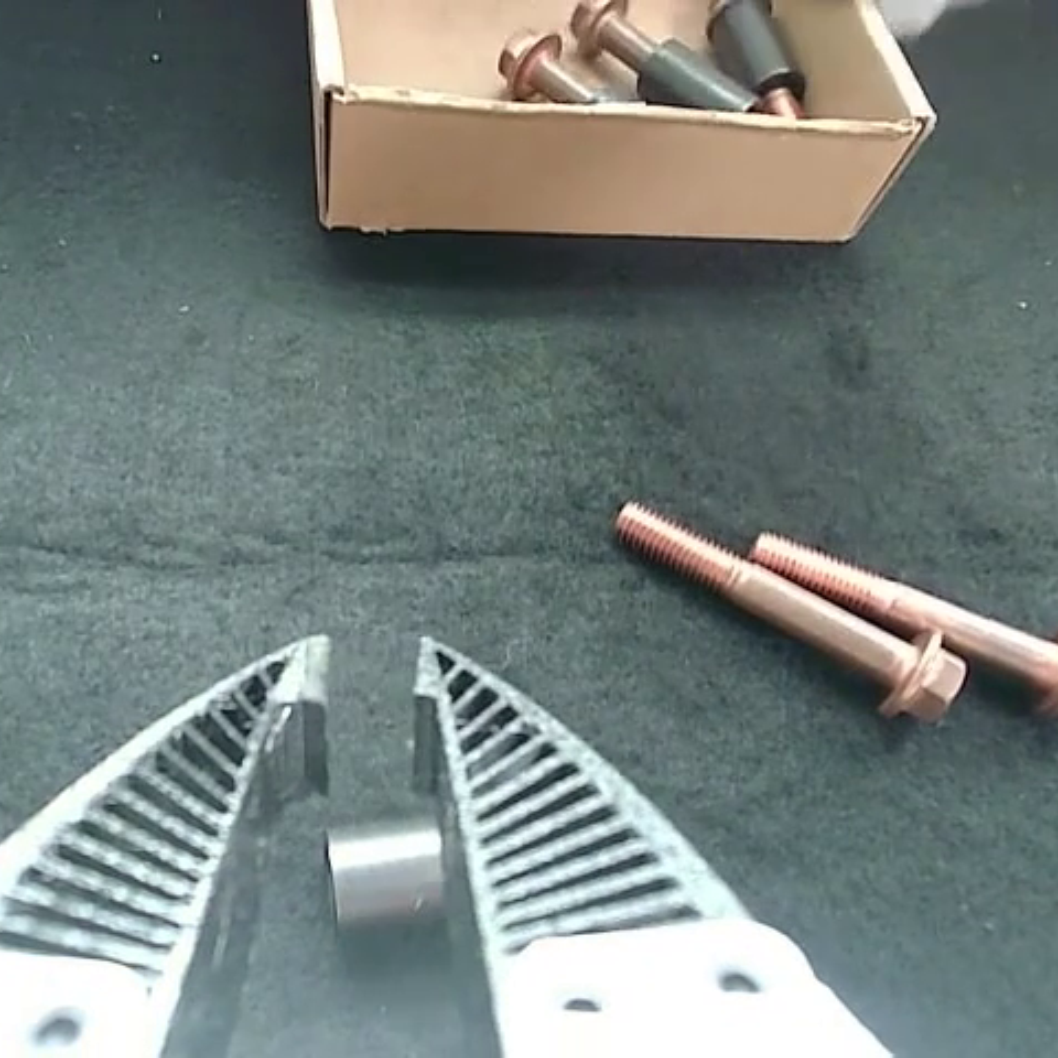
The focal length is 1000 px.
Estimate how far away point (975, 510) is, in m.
0.234
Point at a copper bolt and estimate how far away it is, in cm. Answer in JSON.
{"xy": [922, 673], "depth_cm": 19.1}
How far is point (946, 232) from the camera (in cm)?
28.6
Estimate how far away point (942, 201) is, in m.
0.294
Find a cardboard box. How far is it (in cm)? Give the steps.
Position in the image: (422, 144)
Endpoints: (314, 121), (933, 121)
Apparent size = 933 − 314 = 619 px
Actual size ≈ 15.1 cm
Depth = focal length × actual size ÷ apparent size = 1000 × 15.1 ÷ 619 = 24.4 cm
